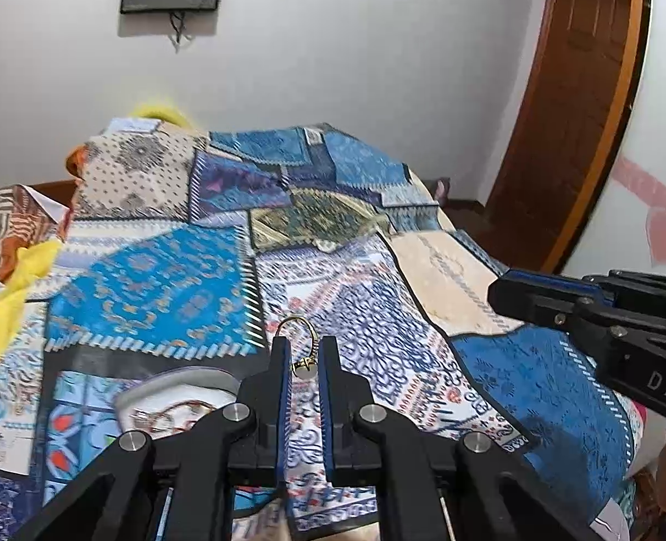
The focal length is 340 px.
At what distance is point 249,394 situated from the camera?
3.59 inches

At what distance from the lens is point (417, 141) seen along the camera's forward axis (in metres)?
1.805

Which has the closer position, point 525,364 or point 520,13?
point 525,364

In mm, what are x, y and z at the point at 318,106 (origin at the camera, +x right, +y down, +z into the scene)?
(-59, -773, 1469)

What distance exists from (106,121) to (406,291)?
1437mm

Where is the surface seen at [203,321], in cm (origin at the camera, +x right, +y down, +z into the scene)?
(-12.4, 5.0, 30.8)

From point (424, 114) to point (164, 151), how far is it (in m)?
1.548

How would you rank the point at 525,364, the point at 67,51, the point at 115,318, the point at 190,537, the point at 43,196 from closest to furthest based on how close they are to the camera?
the point at 190,537 → the point at 115,318 → the point at 525,364 → the point at 43,196 → the point at 67,51

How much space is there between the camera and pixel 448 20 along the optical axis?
1.355 metres

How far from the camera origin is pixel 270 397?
88 mm

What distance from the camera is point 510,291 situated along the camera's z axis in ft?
0.464

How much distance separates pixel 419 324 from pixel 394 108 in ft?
5.242

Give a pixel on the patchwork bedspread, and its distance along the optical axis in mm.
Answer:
[360, 303], 313 mm

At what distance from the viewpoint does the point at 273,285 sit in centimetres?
36.6

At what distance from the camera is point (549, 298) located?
0.126 meters

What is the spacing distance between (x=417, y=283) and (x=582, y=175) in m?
1.684

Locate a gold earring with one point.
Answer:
[302,348]

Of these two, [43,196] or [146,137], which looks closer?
[146,137]

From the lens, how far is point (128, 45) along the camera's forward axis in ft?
3.100

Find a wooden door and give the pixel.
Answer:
[574, 90]
